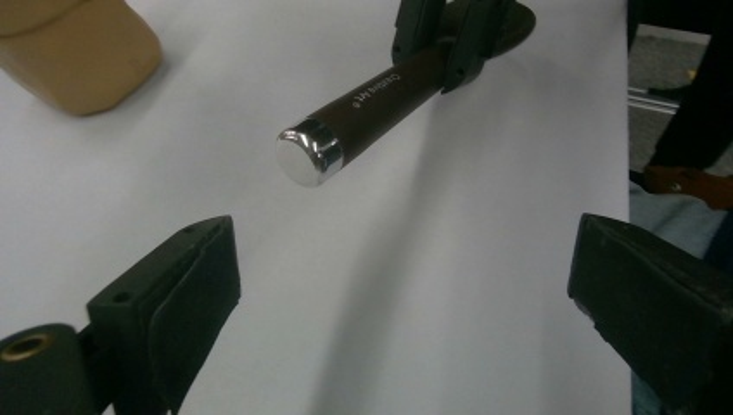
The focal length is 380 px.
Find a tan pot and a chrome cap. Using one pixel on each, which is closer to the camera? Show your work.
Tan pot: at (80, 45), depth: about 20.3 cm
Chrome cap: at (308, 146), depth: about 10.8 cm
Depths: 10.8 < 20.3
Answer: chrome cap
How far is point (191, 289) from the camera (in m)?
0.073
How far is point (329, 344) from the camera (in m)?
0.166
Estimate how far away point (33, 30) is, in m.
0.186
